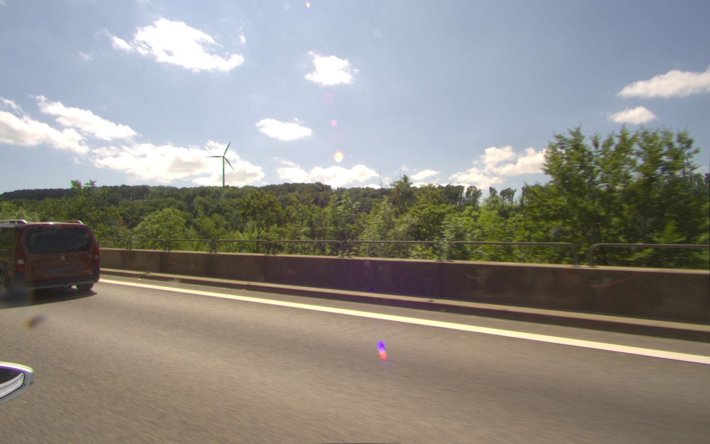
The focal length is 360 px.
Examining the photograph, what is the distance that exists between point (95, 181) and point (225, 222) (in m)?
17.9

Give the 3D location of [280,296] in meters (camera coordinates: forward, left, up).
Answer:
(8.48, 1.75, -1.52)

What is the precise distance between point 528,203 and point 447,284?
7285 mm

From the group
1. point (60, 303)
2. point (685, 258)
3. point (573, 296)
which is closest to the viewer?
point (573, 296)

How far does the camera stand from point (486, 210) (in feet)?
67.8

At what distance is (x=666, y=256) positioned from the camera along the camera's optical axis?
35.3 ft

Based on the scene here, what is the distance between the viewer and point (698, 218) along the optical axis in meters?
9.51

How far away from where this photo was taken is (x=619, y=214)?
11257 millimetres

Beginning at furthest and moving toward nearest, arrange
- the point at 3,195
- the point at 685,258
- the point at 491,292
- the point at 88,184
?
the point at 3,195
the point at 88,184
the point at 685,258
the point at 491,292

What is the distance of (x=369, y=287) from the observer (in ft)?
27.4

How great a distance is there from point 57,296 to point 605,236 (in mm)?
15874

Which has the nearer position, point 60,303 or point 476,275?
point 476,275

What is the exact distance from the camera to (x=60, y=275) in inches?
323

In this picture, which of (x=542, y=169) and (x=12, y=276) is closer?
(x=12, y=276)

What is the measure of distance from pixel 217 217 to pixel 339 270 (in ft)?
77.2

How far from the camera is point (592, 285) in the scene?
6106mm

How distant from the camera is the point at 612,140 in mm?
11613

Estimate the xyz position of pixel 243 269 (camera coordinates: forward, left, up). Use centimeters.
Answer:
(1050, 324, -113)

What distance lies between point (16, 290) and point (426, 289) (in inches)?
356

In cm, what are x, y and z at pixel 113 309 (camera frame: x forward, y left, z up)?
(724, 482, -154)

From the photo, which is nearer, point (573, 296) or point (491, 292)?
point (573, 296)

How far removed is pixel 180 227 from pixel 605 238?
78.7ft

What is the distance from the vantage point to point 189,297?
335 inches
